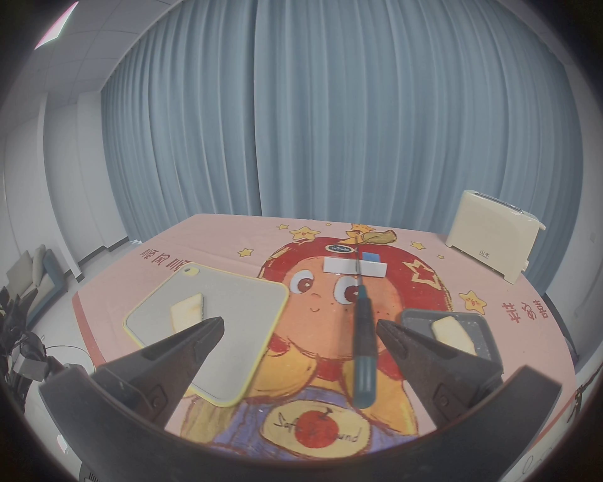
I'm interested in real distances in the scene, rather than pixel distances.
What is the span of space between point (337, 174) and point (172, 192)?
4.933ft

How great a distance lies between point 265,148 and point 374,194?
0.696 m

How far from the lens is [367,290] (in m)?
0.255

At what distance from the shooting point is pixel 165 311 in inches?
8.14

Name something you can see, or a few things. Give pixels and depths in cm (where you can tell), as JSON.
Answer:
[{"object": "knife", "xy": [363, 339], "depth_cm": 12.9}, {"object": "cream toaster", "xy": [496, 231]}, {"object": "dark plate", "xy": [483, 326]}]

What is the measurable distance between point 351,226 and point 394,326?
1.383 feet

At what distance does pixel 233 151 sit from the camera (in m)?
0.951

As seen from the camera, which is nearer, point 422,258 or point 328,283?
point 328,283

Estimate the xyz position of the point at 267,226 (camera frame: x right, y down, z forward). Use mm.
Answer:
(-106, -45, 495)

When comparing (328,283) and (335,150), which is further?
(335,150)

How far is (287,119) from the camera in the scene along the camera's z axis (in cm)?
79.2

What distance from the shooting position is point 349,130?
29.56 inches

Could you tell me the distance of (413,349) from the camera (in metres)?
0.060

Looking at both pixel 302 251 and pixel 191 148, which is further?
pixel 191 148

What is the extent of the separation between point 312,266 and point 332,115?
2.772 ft

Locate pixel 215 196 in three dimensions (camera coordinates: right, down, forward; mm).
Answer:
(-693, -357, 1185)

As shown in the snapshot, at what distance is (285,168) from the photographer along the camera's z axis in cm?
94.8

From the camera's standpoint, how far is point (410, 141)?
68.5cm
